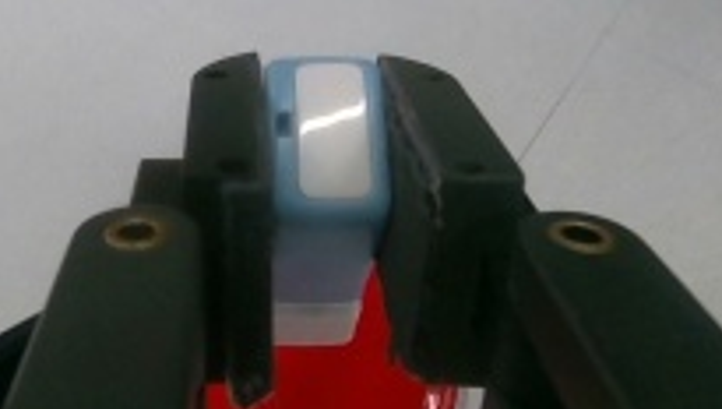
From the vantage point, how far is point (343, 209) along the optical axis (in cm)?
9.9

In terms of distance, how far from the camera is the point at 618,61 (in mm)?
241

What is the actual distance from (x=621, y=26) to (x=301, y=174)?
0.181 m

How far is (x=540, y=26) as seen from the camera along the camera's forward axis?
0.802 feet

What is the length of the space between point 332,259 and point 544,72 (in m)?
0.149

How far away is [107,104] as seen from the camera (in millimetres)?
206

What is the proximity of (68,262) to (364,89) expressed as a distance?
0.050 m

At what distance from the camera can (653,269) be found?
0.077 meters

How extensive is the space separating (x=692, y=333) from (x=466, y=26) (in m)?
0.184

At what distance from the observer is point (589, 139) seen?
224 mm

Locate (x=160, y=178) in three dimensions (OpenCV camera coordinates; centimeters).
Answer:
(-2.5, -0.3, 9.3)

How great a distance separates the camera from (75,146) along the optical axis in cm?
19.8

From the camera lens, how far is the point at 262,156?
0.293ft

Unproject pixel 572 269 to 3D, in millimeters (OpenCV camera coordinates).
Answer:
(20, 6, 76)

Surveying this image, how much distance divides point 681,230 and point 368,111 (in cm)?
13.8

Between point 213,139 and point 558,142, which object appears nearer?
point 213,139

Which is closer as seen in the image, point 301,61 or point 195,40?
point 301,61

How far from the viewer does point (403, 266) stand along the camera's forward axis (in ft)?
0.312

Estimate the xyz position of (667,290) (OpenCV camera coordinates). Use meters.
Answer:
(0.028, 0.008, 0.074)

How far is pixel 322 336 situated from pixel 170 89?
11.1cm

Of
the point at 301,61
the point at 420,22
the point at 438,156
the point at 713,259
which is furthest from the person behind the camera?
the point at 420,22

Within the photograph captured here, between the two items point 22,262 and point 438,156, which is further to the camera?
point 22,262

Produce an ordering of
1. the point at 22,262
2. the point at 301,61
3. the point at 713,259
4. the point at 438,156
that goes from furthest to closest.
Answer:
the point at 713,259
the point at 22,262
the point at 301,61
the point at 438,156
